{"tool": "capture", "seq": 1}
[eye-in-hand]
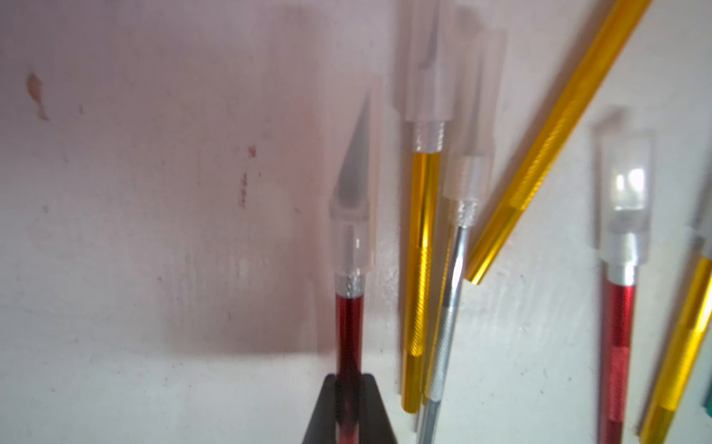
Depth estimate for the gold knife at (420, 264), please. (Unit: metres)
0.096 m

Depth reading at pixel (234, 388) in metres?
0.107 m

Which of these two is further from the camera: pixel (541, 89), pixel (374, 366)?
pixel (374, 366)

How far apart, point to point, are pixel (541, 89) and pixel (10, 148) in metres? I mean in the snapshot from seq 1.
0.150 m

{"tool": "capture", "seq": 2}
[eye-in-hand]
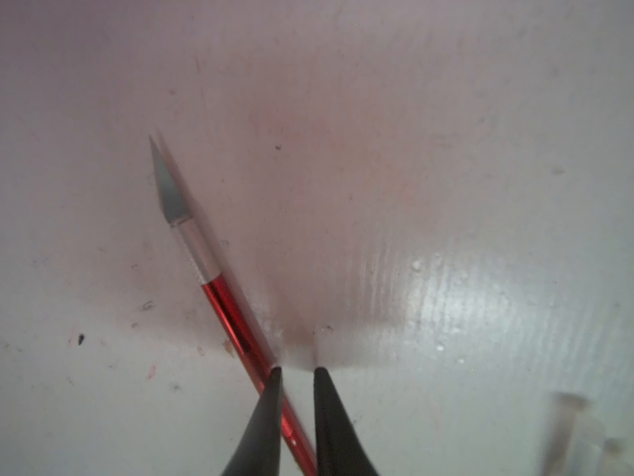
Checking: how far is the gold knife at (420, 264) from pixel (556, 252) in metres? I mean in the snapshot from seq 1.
0.050 m

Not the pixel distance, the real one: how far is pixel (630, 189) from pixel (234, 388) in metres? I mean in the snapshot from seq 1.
0.151 m

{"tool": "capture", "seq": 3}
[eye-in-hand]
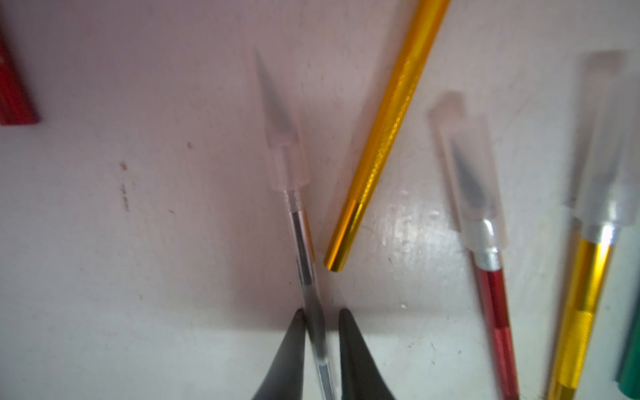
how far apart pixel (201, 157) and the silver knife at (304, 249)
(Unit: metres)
0.046 m

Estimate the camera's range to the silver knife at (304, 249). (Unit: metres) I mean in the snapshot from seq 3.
0.083 m

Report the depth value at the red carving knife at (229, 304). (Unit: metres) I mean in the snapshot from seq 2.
0.094 m

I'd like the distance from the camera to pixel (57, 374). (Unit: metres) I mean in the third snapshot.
0.111 m

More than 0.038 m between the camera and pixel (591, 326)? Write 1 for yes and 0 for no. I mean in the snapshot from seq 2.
1

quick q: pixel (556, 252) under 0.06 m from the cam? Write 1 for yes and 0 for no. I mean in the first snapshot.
0

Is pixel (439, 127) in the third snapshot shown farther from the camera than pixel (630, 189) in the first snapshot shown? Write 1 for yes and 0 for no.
0

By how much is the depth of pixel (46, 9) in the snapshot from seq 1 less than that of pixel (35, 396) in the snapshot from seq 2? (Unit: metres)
0.051 m

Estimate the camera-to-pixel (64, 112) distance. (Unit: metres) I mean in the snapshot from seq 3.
0.071 m

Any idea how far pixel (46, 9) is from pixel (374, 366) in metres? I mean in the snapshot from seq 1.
0.137 m

